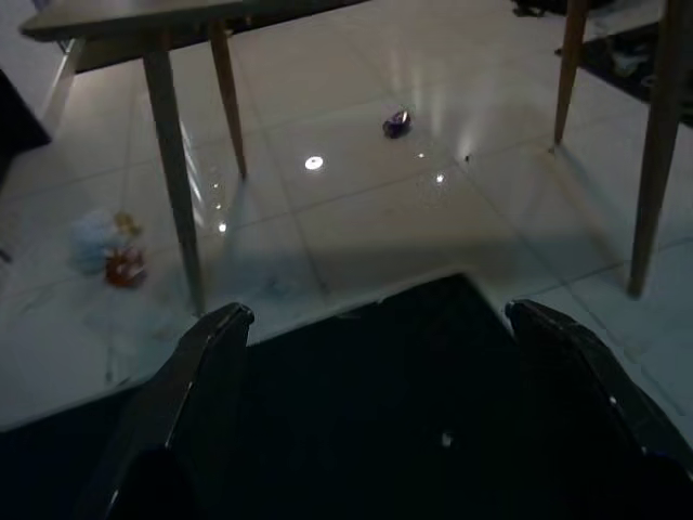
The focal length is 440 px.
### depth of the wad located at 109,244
122.3 cm

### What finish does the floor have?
glossy and reflective

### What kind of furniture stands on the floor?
a table with wooden legs

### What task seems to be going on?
picking up litter

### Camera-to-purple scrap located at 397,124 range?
149.0 cm

